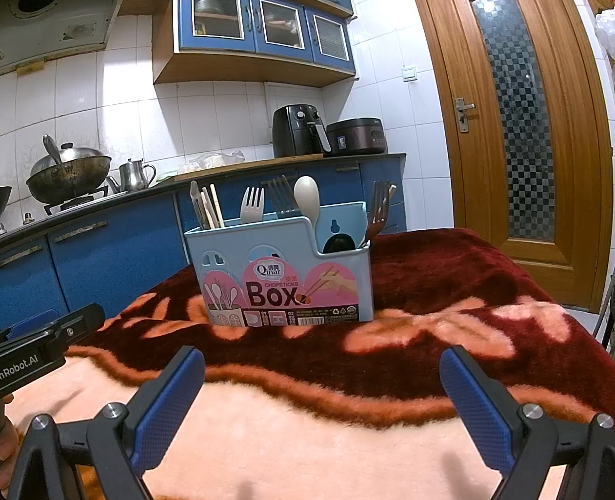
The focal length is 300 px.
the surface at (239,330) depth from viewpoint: 299 mm
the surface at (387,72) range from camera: 1446 mm
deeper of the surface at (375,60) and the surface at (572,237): The surface at (375,60)
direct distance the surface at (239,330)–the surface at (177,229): 589 mm
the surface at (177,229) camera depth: 788 mm
